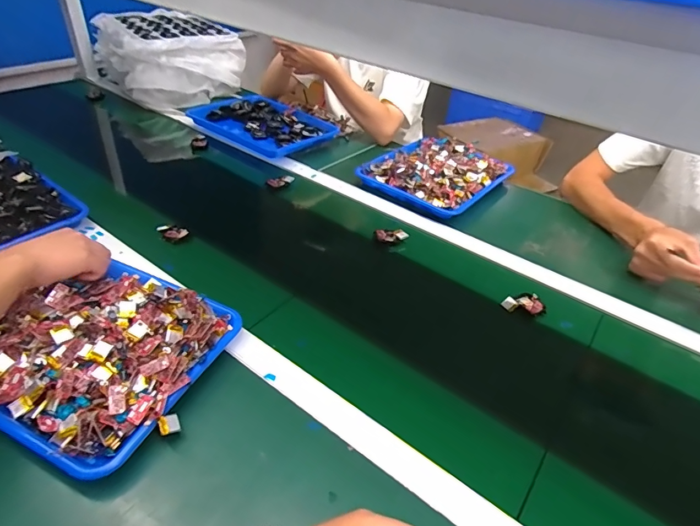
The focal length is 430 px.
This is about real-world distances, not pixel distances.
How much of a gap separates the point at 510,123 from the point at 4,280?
8.483 ft

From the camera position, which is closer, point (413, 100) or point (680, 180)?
point (680, 180)

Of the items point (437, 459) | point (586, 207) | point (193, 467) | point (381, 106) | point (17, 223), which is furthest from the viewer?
point (381, 106)

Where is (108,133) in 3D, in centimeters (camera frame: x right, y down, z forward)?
(-76.4, -40.9, 134.4)

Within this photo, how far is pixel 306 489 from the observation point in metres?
0.417

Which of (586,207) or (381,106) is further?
(381,106)

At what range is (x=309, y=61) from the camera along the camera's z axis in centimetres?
99.6

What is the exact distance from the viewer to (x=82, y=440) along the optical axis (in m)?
0.395

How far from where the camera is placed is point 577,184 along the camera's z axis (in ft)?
2.942

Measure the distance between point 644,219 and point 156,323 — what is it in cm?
79.0

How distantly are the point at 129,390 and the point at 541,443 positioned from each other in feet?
2.906

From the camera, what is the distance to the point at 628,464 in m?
0.930

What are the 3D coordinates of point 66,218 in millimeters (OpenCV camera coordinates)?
(-456, -72, 675)

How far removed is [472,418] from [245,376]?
1.016 ft

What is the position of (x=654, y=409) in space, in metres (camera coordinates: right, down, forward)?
(0.637, 0.308, 0.918)

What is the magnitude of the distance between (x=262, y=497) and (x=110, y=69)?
48.12 inches

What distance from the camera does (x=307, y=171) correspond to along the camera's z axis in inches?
36.28

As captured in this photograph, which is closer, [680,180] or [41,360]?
[41,360]

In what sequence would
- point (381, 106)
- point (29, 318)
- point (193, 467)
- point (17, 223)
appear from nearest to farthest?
point (193, 467), point (29, 318), point (17, 223), point (381, 106)

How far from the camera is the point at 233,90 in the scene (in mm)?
1257

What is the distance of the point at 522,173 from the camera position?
2.400 m

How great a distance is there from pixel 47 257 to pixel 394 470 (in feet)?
1.492

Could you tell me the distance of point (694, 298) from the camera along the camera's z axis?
2.363 feet
